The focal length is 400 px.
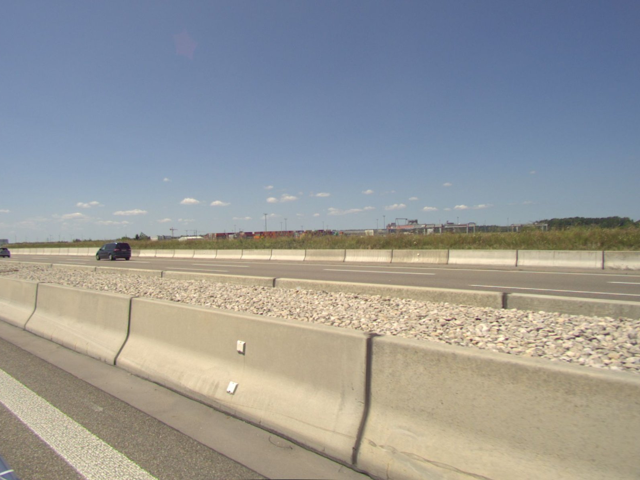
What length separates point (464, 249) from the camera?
25783 mm

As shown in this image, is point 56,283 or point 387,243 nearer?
point 56,283

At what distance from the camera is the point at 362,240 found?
31405 millimetres

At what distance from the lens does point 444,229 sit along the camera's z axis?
90.5 feet

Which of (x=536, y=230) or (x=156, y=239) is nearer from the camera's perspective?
(x=536, y=230)

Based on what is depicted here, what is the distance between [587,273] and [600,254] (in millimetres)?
2469

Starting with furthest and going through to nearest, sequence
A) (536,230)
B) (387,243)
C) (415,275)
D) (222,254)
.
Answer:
(222,254) > (387,243) > (536,230) > (415,275)

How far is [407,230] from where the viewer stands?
95.6 ft

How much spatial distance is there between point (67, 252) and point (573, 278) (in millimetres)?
63098

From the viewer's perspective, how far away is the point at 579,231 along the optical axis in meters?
23.0

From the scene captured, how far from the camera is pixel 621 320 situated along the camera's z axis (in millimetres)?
3450

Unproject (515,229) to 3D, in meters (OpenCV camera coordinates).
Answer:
(11.90, -0.62, 25.42)

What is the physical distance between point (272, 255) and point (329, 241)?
4.85 m

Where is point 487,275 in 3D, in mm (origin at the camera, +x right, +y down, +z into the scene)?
(6721, 1394, 16687)

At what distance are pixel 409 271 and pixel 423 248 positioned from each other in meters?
7.45

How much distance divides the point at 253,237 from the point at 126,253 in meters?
11.7

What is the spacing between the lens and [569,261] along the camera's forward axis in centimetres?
2001

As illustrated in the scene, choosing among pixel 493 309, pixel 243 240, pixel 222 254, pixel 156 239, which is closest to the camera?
pixel 493 309

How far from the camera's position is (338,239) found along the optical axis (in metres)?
32.5

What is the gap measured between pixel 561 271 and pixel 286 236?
911 inches

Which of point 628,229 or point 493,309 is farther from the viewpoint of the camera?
point 628,229

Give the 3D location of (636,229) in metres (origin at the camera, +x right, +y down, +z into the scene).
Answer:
(15.91, -0.55, 21.44)

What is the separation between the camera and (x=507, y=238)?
25.2m
